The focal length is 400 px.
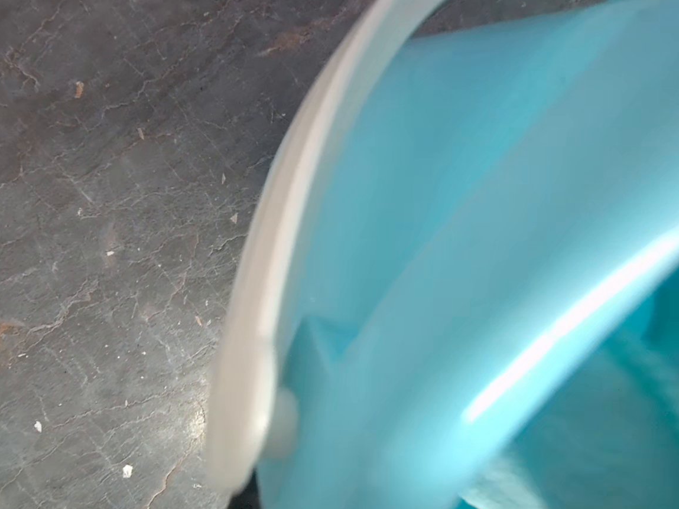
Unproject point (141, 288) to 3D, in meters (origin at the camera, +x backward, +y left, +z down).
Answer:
(-0.236, 0.123, 0.020)

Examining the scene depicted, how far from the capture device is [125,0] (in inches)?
8.50

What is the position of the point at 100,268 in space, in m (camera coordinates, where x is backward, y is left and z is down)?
(-0.227, 0.145, 0.008)

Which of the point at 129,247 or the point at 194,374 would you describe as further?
the point at 194,374

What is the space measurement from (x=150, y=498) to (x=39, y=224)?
6.98 inches

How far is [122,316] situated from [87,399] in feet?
0.17

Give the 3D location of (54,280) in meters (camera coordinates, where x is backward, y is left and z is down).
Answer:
(-0.220, 0.169, 0.014)

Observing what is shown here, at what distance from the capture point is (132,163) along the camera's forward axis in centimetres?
22.6

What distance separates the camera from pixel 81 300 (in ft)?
0.74

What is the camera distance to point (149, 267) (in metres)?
0.24

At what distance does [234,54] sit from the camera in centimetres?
23.8

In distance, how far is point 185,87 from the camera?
0.758 ft

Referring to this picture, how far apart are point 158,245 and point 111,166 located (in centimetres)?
5.1

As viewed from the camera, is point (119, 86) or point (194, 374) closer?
point (119, 86)

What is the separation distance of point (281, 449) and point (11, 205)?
9.16 inches

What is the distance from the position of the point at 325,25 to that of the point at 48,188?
0.633 feet

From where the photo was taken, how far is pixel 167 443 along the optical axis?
25.1 centimetres

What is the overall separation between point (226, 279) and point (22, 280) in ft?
0.38

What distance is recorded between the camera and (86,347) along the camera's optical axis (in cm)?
23.0

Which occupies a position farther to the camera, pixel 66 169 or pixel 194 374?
pixel 194 374

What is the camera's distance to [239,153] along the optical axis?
245 mm
